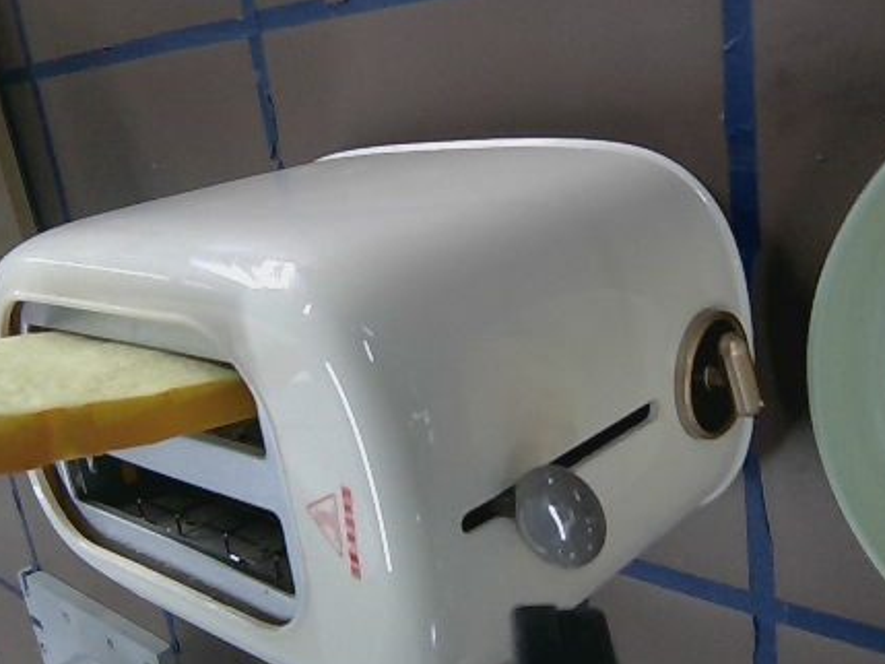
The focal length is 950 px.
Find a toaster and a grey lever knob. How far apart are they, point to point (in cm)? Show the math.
Toaster: pixel (485, 337), depth: about 25.7 cm
Grey lever knob: pixel (558, 508), depth: about 24.7 cm
Gap across the image: about 4.8 cm
Depth gap = 25.7 - 24.7 = 1.0 cm
Distance = sqrt(gap across the image^2 + depth gap^2) = sqrt(4.8^2 + 1.0^2) = 4.9 cm
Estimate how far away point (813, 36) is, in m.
0.307
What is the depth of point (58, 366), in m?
0.272
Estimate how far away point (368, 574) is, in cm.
25.1
